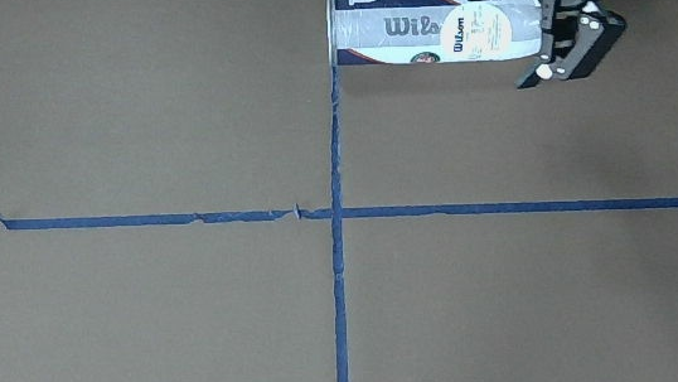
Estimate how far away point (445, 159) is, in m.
0.856
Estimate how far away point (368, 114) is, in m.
0.879
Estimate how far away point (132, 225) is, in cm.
81.8
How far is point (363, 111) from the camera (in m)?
0.879
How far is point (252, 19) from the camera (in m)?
0.915
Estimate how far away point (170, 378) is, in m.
0.765
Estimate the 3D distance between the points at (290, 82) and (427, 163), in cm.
16.3
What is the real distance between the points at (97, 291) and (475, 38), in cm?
42.5
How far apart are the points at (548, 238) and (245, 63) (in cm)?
35.1
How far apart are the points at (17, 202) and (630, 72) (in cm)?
62.4
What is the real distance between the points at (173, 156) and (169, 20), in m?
0.155
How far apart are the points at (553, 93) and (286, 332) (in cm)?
35.6
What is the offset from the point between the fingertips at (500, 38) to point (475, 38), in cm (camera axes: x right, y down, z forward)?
-0.9, -1.0, 12.8
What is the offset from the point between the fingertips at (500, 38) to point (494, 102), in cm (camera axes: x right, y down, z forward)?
1.3, 5.2, 16.4
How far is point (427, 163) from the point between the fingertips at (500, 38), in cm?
18.2
